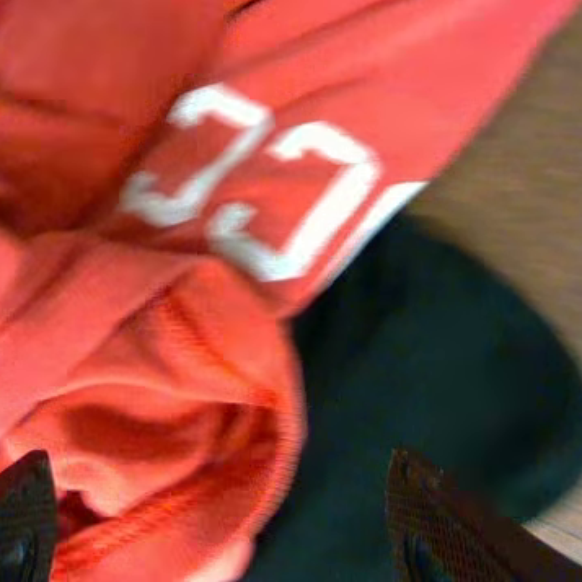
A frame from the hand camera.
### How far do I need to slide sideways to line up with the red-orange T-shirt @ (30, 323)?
Left by 5.2 cm

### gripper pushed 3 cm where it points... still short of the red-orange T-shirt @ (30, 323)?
Yes

